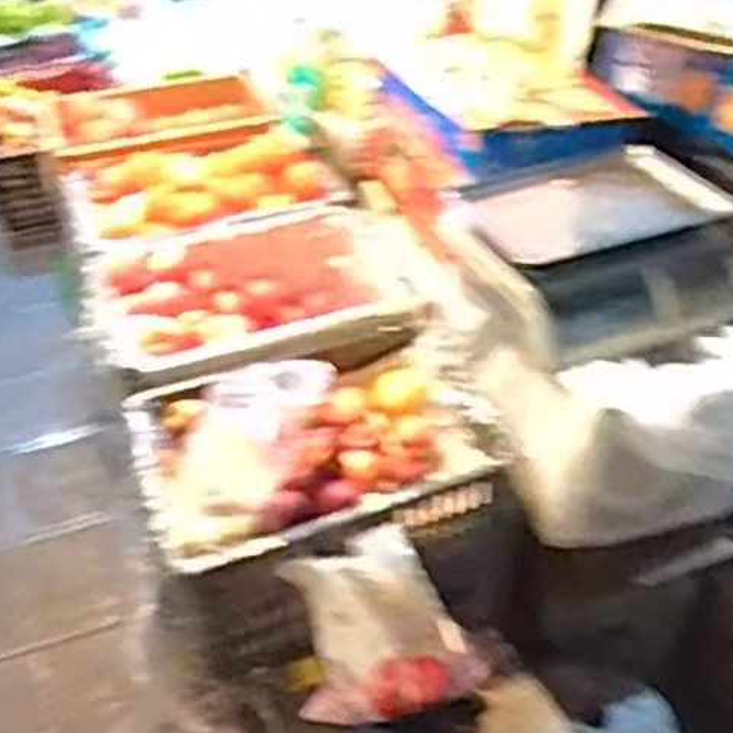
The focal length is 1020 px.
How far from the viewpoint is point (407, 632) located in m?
1.338

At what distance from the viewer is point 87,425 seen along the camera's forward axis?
2.358 m

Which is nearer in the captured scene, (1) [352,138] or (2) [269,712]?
(2) [269,712]

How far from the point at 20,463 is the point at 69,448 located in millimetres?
118

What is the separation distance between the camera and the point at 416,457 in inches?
60.75

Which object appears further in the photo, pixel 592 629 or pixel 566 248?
pixel 592 629

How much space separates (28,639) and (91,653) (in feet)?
0.488

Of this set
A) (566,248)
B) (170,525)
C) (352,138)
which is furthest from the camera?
(352,138)

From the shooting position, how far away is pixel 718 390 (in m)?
1.345

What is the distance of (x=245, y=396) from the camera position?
1.399m

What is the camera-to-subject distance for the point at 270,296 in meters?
1.930

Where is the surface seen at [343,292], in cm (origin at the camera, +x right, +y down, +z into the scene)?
(-4.6, -14.7, 201.3)

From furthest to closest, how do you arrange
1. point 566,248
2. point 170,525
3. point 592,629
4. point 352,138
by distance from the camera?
1. point 352,138
2. point 592,629
3. point 566,248
4. point 170,525

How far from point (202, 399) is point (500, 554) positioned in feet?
1.751

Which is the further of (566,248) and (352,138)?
(352,138)

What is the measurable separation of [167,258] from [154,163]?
321 millimetres

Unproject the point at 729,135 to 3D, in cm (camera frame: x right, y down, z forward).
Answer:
(56.3, -35.9, 162.7)

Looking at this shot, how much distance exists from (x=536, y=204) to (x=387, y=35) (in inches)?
32.83

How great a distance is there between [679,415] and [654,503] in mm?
177

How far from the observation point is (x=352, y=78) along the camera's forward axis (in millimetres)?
2002

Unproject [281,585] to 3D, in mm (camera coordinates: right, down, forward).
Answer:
(-115, 295, 1360)

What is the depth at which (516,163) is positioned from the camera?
5.360 feet

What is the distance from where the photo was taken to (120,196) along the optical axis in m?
2.031
